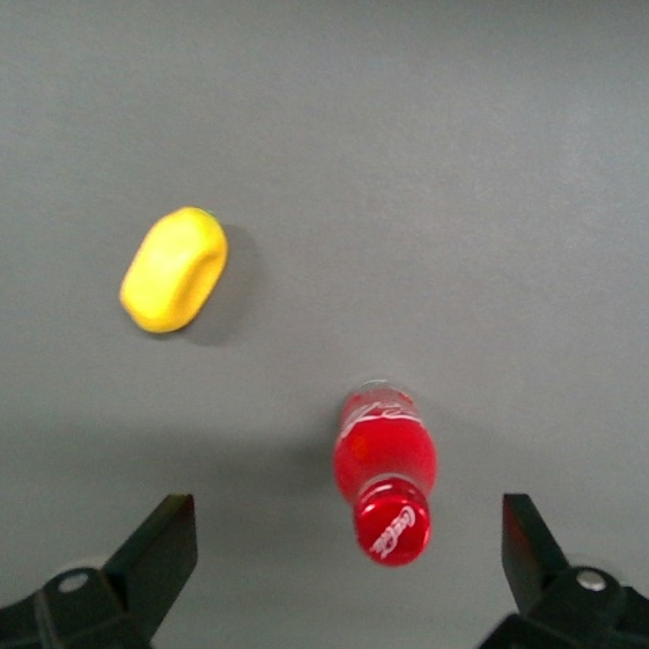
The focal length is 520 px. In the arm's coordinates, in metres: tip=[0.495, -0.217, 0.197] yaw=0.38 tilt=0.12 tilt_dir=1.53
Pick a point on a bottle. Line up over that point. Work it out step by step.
Bottle: at (398, 463)
Spot straight below the gripper: (345, 446)
Offset right in the image ≈ 0.021 m
Offset up in the image ≈ -0.002 m
Image right, in the arm's axes = (cos(yaw), sin(yaw)) = (cos(0.38), sin(0.38)) = (0.929, 0.371)
Image up, in the arm's axes = (-sin(yaw), cos(yaw)) = (-0.371, 0.929)
Move = offset right · image right + offset up · image up = 0.021 · (0.929, 0.371) + (-0.002) · (-0.371, 0.929) = (0.020, 0.006) m
Goal = tip + move = (0.495, -0.217) + (0.020, 0.006) = (0.515, -0.211) m
Distance to move = √(0.020² + 0.006²) = 0.021 m
Lined up before the move (within 0.02 m)? 0.021 ≥ 0.02, so no
